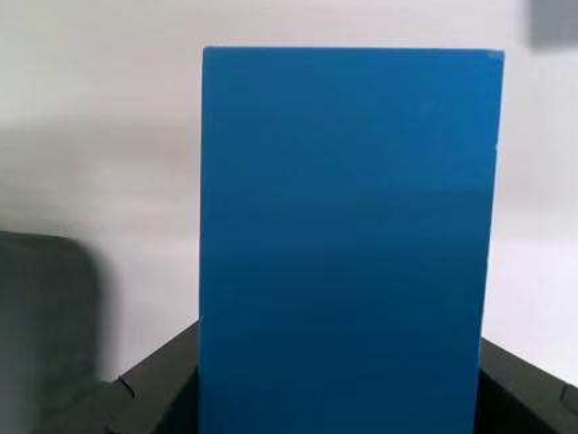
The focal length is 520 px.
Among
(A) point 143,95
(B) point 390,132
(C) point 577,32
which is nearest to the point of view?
(B) point 390,132

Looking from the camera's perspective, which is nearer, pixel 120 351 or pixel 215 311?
pixel 215 311

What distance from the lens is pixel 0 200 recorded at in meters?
0.215

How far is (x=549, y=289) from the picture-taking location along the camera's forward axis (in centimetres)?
17.8

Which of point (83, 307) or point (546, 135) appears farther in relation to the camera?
point (83, 307)

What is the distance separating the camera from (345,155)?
71 millimetres

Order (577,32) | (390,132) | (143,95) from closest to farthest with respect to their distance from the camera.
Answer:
1. (390,132)
2. (577,32)
3. (143,95)

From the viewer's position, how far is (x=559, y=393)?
7.0cm

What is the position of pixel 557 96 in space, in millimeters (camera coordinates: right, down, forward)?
(91, -41, 178)

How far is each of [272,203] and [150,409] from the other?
0.102ft

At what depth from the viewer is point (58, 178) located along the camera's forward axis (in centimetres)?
21.0

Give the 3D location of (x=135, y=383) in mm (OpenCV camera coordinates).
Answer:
(-21, 23, 71)

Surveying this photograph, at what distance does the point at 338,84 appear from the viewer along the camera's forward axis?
0.070m

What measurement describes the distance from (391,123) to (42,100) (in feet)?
0.608

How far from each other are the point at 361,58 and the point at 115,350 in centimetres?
17.5

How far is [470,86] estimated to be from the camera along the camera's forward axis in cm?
7.0

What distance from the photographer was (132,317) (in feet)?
0.669

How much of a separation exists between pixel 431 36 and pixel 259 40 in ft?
0.204

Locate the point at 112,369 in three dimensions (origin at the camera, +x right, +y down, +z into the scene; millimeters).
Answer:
(-72, 62, 206)

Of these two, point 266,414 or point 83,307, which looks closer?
point 266,414

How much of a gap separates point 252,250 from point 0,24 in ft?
0.661

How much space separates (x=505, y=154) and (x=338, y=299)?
5.23 inches

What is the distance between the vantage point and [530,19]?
17.9cm
